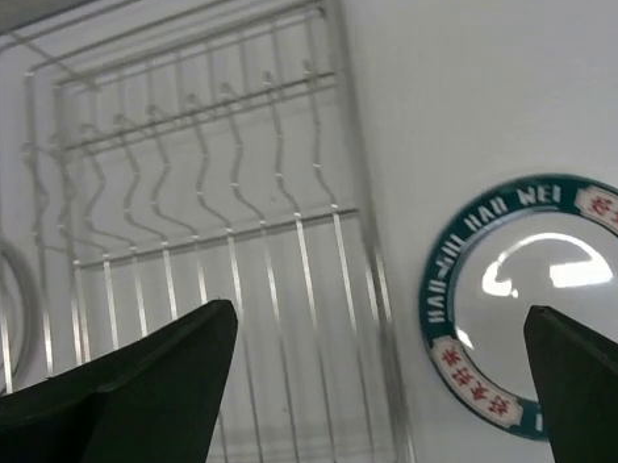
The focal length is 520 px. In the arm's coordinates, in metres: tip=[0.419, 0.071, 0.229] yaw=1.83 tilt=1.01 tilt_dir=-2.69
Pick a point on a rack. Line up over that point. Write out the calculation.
Rack: pixel (163, 146)
Going straight down, the gripper lands at: (474, 311)
Gap right in the picture ≈ -0.272 m
Gap up in the picture ≈ 0.147 m
Picture right, in the arm's axes = (cos(yaw), sin(yaw)) = (cos(1.83), sin(1.83)) = (-0.256, 0.967)
Picture up, in the arm's axes = (-sin(yaw), cos(yaw)) = (-0.967, -0.256)
Move = gap right × picture right + gap up × picture up = -0.272 × (-0.256, 0.967) + 0.147 × (-0.967, -0.256) = (-0.073, -0.301) m
Goal = tip + move = (0.419, 0.071) + (-0.073, -0.301) = (0.346, -0.230) m
Distance to move = √((-0.073)² + (-0.301)²) = 0.310 m
Lined up already (within 0.02 m)? 0.310 ≥ 0.02, so no
